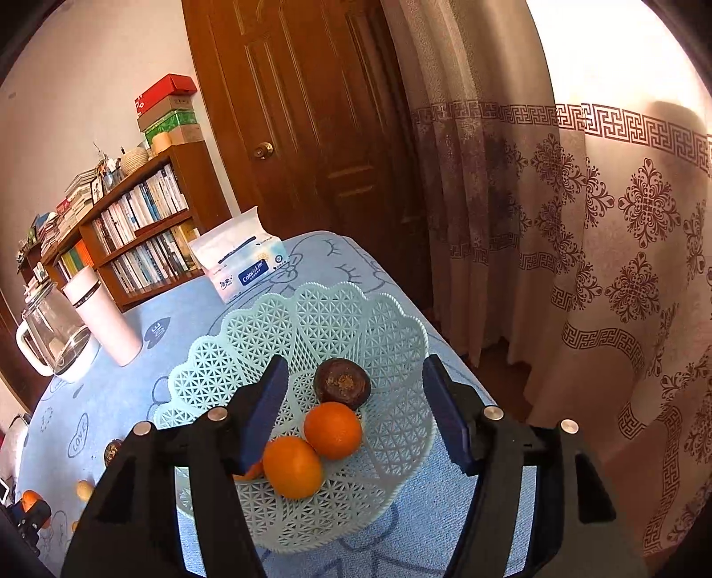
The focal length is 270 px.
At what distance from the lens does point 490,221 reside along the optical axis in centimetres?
66.9

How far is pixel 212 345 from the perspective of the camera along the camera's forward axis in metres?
0.230

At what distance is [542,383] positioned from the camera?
0.612 metres

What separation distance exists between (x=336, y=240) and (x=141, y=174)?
0.955 meters

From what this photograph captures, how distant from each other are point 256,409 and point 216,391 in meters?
0.171

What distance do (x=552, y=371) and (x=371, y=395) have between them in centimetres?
53.9

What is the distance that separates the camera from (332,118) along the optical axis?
90.8cm

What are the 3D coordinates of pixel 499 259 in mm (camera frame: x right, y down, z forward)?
(445, -97, 744)

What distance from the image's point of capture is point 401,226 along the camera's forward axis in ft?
3.733

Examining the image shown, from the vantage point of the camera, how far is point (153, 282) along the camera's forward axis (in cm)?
112.6

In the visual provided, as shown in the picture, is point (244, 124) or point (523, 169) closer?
point (523, 169)

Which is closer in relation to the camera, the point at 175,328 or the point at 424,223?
the point at 175,328

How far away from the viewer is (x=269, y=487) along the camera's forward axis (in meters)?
0.149

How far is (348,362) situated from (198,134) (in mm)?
1187

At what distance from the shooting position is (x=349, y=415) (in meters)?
0.155

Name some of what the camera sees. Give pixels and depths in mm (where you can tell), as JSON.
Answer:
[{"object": "curtain", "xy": [600, 267]}, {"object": "dark brown fruit", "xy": [341, 383], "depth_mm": 188}, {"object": "basket", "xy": [391, 422], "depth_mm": 165}]

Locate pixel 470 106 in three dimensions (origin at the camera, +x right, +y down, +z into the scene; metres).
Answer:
(0.277, -0.438, 0.494)
